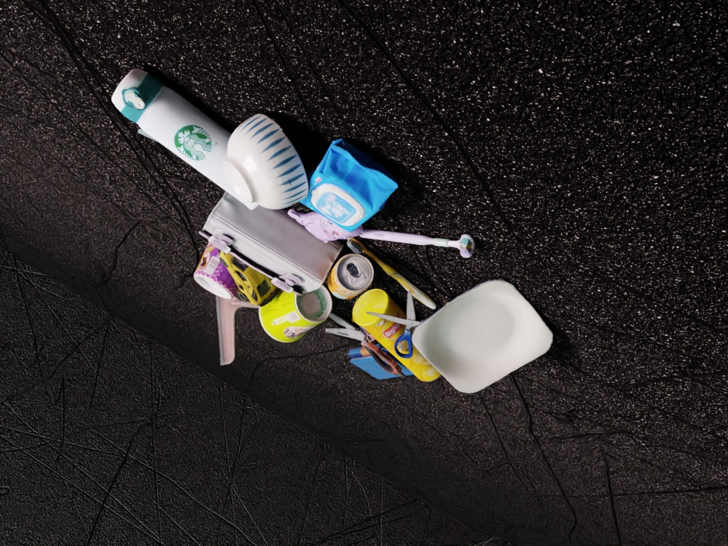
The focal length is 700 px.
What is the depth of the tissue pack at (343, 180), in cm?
84.6
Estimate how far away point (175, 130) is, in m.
0.86
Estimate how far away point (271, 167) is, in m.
0.81
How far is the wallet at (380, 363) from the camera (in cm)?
147.0
